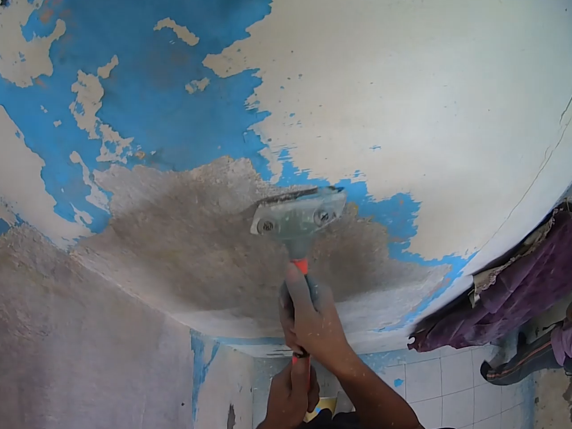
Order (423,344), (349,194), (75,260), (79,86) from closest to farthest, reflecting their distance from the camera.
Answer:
(79,86), (349,194), (75,260), (423,344)

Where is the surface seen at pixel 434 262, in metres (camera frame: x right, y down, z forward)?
(0.275, 0.080, 0.447)

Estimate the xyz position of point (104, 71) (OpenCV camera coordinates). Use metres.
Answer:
(-0.127, -0.112, 0.151)

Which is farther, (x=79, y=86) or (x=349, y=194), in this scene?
(x=349, y=194)

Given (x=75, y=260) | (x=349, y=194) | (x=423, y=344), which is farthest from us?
(x=423, y=344)

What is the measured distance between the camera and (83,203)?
0.28 m

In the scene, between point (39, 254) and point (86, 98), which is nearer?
point (86, 98)

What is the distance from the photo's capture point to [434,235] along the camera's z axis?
14.59 inches

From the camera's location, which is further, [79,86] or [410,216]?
[410,216]

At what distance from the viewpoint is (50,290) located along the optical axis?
334 mm

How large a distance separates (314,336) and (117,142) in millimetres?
282

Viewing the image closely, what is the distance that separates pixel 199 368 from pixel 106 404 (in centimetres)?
55.0

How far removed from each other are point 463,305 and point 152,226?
37.55 inches

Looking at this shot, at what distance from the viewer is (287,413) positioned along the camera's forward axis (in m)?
0.30

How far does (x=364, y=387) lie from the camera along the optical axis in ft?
0.96

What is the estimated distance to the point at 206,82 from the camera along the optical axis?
0.18 meters

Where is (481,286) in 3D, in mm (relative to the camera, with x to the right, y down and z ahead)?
(434, 137, 474)

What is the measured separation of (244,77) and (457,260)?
47.7 centimetres

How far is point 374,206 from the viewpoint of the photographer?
31.4cm

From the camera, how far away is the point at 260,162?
0.25 metres

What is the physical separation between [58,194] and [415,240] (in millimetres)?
499

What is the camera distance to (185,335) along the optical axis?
83.5 centimetres

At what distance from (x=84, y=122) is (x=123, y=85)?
0.06 metres
